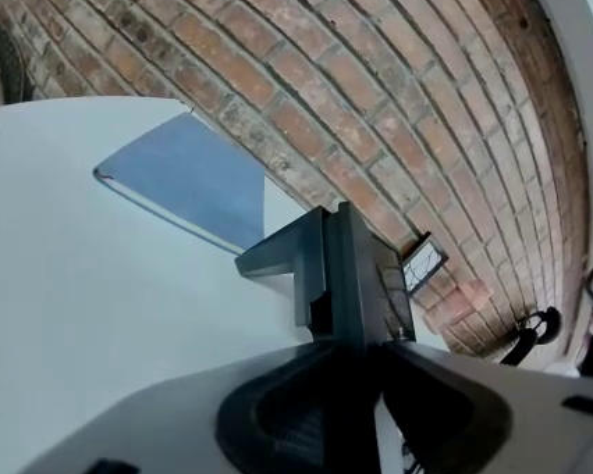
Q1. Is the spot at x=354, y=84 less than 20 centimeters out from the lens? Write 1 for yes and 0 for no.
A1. 0

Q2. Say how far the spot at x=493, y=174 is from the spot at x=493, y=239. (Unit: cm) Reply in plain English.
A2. Going straight from the spot at x=493, y=174 to the spot at x=493, y=239 covers 18.6 centimeters.

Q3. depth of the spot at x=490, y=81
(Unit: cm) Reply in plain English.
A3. The estimated depth of the spot at x=490, y=81 from the camera is 22.8 centimeters.

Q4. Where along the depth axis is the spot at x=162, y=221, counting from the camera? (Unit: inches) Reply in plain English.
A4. Measured from the camera, the spot at x=162, y=221 is 6.2 inches away.

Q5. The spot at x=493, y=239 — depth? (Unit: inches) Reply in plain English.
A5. The spot at x=493, y=239 lies at roughly 15.1 inches from the camera.

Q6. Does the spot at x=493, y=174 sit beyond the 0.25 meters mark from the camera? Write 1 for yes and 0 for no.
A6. 1

